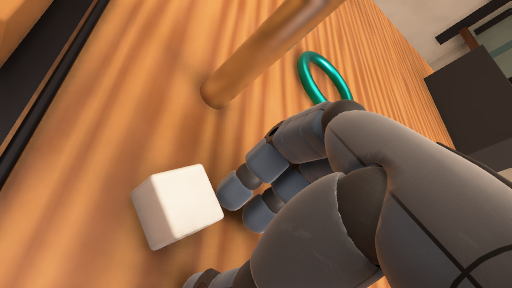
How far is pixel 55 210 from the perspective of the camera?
113 mm

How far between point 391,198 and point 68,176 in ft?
0.382

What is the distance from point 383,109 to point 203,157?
1.143 feet

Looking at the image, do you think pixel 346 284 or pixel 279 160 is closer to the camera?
pixel 346 284

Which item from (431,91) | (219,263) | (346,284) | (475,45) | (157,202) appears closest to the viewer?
(346,284)

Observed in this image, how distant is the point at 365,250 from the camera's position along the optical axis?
2.70 inches

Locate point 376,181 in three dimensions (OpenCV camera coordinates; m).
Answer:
(0.027, 0.008, 0.070)

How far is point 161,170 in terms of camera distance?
5.95 inches

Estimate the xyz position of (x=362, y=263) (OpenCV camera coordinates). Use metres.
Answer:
(0.023, 0.026, 0.068)

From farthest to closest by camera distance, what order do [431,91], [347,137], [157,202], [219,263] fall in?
[431,91]
[219,263]
[157,202]
[347,137]

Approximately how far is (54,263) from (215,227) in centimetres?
7.0

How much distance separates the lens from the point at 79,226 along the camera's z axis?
0.381 ft

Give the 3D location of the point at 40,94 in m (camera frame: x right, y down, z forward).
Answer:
(-0.085, -0.019, 0.123)

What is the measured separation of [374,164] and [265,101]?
17.1 centimetres

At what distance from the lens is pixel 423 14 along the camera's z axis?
13.126 ft

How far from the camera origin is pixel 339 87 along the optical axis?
35.2 centimetres

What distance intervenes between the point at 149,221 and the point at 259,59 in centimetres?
9.8

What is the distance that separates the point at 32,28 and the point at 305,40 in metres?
0.281

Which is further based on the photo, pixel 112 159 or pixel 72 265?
pixel 112 159

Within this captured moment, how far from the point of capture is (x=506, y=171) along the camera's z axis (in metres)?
3.315

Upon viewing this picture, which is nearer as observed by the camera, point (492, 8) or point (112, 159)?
point (112, 159)

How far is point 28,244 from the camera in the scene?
0.104m

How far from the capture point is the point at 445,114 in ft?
2.350
